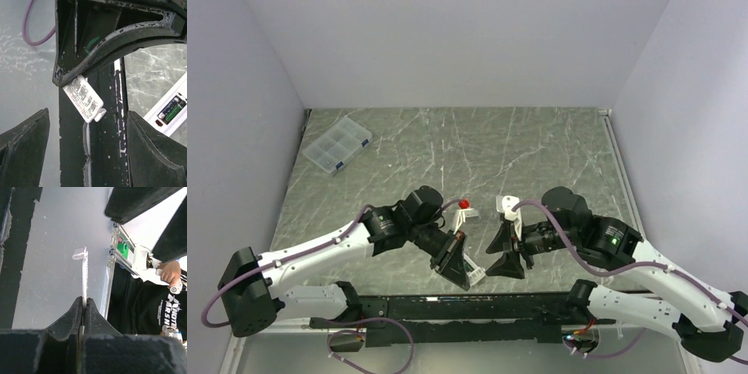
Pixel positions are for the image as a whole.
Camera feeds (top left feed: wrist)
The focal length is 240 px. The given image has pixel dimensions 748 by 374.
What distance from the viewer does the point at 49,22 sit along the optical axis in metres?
0.48

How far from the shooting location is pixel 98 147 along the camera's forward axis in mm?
399

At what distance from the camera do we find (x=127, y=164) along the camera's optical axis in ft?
1.25

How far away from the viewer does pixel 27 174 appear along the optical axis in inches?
4.05

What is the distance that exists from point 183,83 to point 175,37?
0.779ft

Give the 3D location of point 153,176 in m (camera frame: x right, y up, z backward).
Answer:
(0.019, -0.027, -0.076)

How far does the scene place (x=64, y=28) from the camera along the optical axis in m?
0.19

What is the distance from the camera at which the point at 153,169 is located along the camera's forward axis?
7.6 cm

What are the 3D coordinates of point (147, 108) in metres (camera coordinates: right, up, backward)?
(0.090, -0.025, -0.393)

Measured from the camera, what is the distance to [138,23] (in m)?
0.14

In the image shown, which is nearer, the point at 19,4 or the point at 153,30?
the point at 153,30

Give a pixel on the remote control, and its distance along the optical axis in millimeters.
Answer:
(186, 97), 360 millimeters

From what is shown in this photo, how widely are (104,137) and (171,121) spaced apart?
11.3 centimetres

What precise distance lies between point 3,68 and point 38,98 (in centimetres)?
10.8

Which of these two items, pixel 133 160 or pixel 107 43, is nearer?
pixel 133 160

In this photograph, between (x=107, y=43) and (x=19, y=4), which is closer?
(x=107, y=43)

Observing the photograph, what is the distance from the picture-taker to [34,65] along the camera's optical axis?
1.526ft

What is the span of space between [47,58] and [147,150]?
1.318 ft
